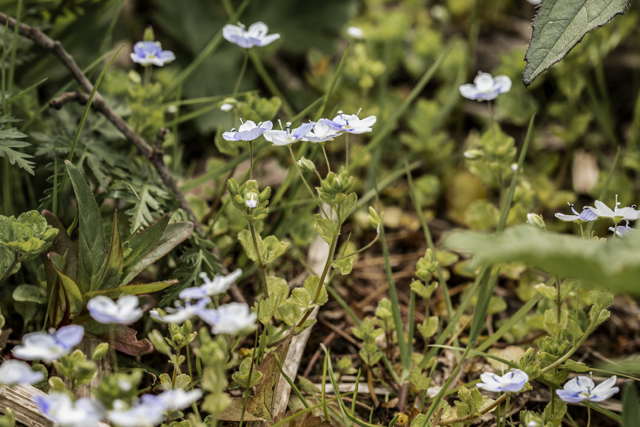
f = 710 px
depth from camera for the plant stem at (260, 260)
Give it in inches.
Somewhere near 5.6 in.
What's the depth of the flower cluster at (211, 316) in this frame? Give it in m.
The flower cluster at (211, 316) sits about 0.112 m away.
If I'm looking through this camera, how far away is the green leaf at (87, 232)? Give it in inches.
Estimated at 5.6 in.
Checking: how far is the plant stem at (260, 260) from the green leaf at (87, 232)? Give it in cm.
It comes to 3.6 cm.
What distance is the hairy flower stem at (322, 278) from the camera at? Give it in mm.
138 mm.
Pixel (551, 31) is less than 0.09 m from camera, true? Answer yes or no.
No.
